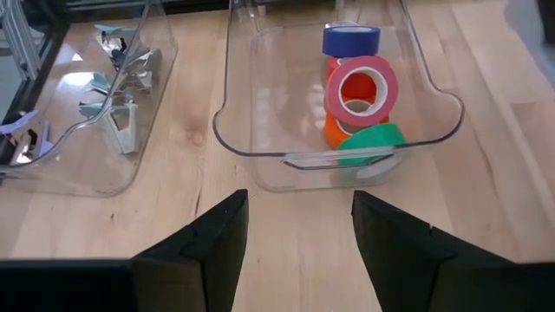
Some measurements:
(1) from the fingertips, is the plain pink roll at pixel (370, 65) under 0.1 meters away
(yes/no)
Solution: No.
